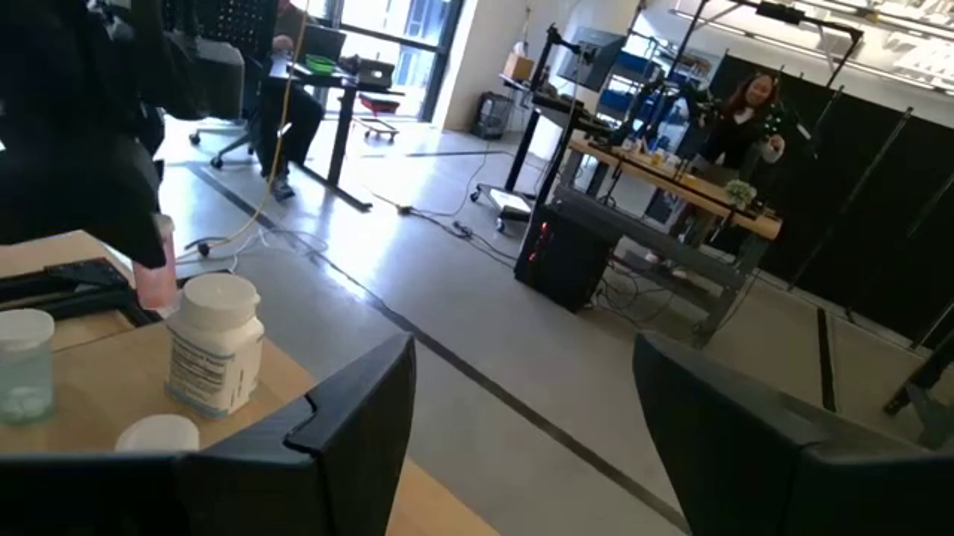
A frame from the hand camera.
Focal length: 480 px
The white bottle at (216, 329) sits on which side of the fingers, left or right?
left
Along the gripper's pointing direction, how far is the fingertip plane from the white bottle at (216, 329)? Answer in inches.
6.1in
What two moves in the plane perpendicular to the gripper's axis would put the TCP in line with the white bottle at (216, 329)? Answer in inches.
left by 6.7in / down by 3.0in
